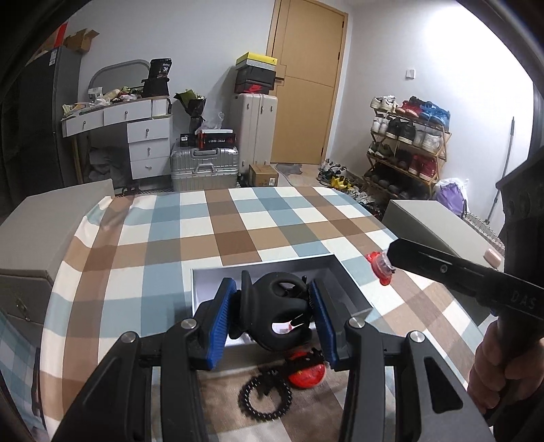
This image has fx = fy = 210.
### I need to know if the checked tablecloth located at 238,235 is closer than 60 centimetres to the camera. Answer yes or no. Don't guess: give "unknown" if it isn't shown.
yes

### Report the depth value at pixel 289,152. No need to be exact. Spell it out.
two hundred twenty-eight centimetres

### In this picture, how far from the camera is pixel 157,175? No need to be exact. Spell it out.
one hundred forty-five centimetres

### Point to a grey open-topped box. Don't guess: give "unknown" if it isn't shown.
354,299

